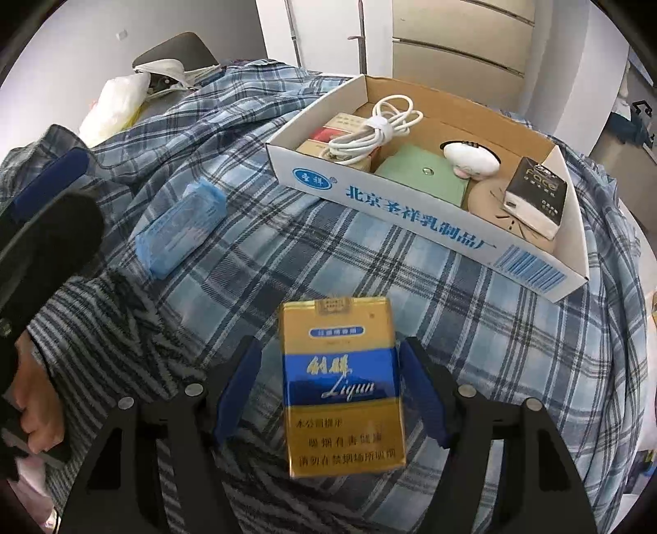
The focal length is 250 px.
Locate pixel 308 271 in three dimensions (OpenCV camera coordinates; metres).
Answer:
(-0.011, -0.002, 0.157)

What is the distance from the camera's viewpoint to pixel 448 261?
152 millimetres

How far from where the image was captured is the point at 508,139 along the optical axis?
0.642 feet

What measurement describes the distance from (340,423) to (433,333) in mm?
74

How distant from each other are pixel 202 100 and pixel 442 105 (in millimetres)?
319

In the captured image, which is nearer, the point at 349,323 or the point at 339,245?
the point at 349,323

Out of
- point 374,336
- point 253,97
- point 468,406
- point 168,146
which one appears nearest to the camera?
point 468,406

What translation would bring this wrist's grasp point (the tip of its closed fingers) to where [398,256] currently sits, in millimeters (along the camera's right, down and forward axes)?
(44, -48, 29)

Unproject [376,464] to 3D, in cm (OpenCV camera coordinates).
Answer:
(2.0, 7.9, 8.1)

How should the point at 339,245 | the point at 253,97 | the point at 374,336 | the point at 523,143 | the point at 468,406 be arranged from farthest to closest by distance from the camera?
the point at 253,97, the point at 523,143, the point at 339,245, the point at 374,336, the point at 468,406

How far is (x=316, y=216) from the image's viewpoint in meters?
0.175

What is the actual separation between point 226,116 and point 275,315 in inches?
10.14

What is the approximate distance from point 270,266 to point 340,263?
0.045 meters

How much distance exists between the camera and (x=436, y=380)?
0.078m

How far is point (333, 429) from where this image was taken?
0.089m

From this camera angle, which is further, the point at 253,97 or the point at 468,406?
the point at 253,97

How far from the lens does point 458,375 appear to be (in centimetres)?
11.9

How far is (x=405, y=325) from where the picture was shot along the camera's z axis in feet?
0.447

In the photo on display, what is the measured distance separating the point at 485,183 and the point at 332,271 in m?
0.140

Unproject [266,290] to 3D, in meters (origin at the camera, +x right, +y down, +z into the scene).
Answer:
(-0.038, 0.010, 0.153)

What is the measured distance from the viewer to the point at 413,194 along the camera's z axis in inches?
5.19

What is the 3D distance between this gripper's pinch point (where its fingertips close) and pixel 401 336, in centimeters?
4.1

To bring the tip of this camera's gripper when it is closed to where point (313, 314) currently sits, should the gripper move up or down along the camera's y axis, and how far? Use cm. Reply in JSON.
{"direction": "up", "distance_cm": 1.9}

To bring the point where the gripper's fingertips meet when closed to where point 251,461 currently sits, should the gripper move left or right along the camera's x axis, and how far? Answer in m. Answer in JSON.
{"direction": "left", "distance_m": 0.037}

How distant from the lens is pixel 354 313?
0.113 meters

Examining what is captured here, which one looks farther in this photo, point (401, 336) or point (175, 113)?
point (175, 113)

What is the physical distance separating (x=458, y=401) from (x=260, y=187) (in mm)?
200
